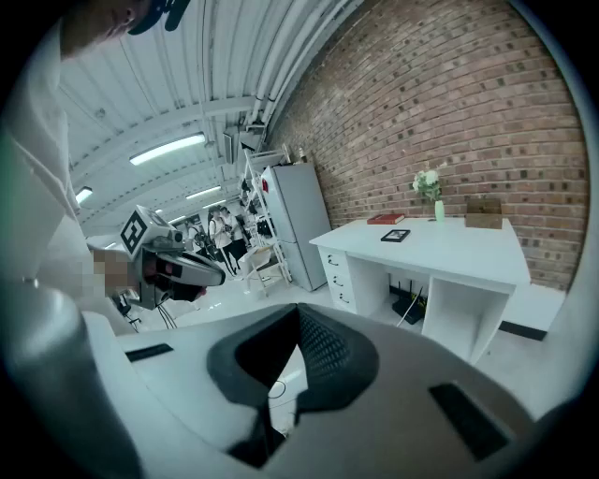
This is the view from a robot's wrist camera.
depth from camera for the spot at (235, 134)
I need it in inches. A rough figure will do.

82

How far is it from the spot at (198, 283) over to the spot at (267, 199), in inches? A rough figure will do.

66

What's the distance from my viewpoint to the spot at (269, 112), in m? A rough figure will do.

1.63

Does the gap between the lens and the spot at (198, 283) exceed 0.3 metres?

no

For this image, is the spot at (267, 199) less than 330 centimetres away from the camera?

yes

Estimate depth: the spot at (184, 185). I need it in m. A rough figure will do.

3.54

